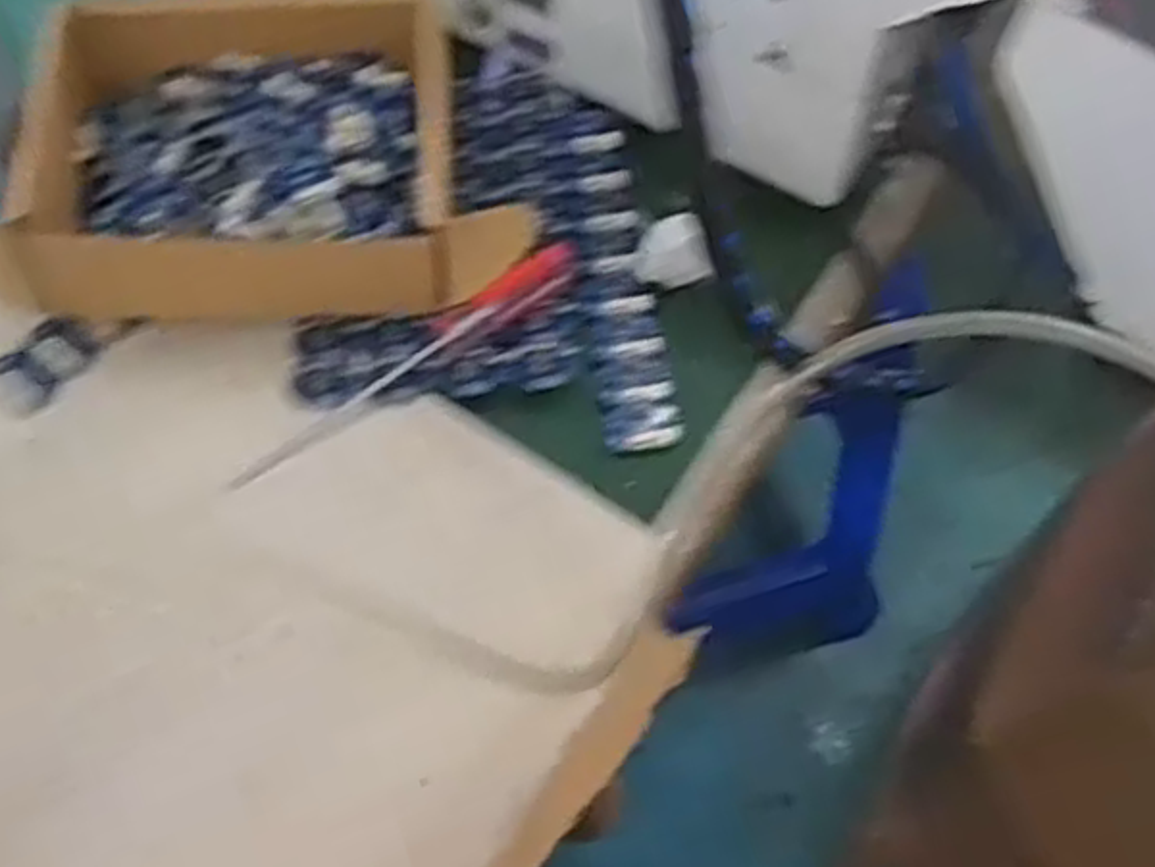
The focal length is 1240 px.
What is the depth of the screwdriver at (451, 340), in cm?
50.3
